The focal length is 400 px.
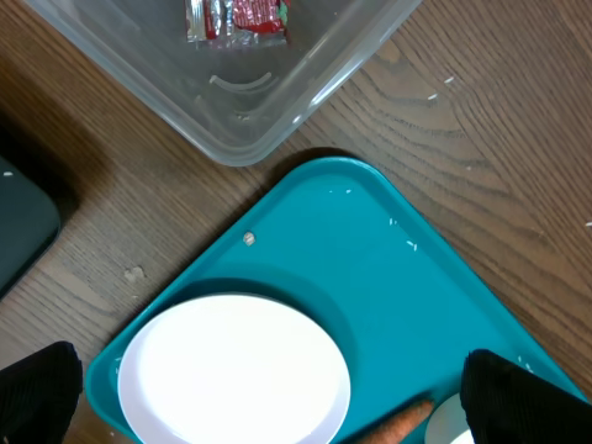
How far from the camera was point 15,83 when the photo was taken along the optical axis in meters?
0.25

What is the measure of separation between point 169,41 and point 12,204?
0.532 ft

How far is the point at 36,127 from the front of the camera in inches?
10.37

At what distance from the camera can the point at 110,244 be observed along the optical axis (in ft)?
0.96

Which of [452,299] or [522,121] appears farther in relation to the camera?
[452,299]

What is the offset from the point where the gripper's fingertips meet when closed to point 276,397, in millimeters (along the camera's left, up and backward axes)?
(10, -116, -246)

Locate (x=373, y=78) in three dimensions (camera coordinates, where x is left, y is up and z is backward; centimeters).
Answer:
(-5.1, 9.6, -27.1)

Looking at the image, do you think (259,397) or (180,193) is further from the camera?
(259,397)

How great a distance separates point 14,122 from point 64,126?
3.5 cm

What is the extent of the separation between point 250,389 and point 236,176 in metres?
0.18

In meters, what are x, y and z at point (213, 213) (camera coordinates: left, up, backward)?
(0.061, 0.006, -0.292)

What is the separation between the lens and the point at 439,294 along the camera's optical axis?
0.33 metres

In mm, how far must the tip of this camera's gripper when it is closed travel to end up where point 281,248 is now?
207

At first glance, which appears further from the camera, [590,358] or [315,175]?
[590,358]

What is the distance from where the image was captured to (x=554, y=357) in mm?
357

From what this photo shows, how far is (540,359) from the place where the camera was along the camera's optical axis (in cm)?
34.8

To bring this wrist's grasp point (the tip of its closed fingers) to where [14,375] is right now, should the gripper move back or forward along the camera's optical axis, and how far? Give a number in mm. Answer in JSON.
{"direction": "back", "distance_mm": 24}

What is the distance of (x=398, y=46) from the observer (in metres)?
0.27

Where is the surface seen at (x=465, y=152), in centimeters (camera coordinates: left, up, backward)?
(-12.0, 5.0, -29.2)

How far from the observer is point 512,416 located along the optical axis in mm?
79

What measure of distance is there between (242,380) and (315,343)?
7.1cm

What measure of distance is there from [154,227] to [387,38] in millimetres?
208

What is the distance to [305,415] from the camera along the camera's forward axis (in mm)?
347

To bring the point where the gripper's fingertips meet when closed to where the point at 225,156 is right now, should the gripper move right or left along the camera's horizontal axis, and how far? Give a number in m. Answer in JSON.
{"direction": "left", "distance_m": 0.025}

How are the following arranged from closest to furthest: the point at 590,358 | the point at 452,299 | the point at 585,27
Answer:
1. the point at 585,27
2. the point at 452,299
3. the point at 590,358

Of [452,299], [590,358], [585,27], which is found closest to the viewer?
[585,27]

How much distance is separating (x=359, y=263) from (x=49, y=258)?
23.7 centimetres
